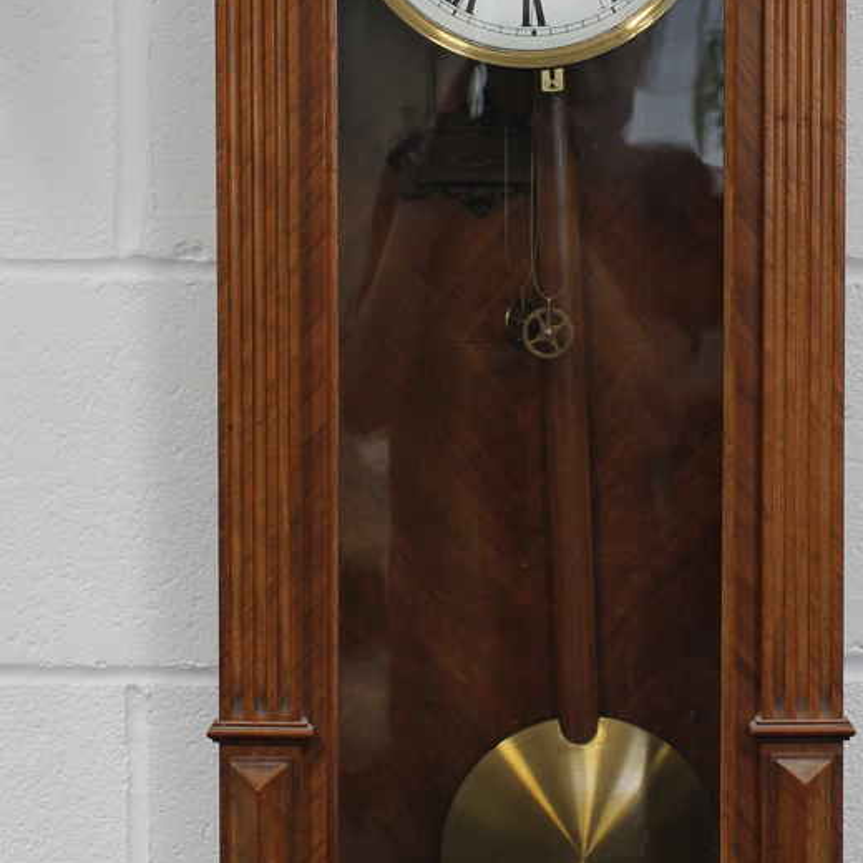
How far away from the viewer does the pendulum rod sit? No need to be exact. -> Roughly 109cm.
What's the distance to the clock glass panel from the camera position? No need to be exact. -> Looks like 109cm.
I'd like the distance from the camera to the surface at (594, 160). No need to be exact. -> Estimated at 107cm.
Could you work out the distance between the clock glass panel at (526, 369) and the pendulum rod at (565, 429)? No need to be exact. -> Just about 4cm.
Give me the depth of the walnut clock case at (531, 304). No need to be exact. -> Its depth is about 108cm.
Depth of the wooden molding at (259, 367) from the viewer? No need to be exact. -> That's 104cm.
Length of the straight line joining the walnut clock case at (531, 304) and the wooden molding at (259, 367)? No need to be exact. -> Roughly 14cm.
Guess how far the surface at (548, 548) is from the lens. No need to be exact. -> Roughly 110cm.
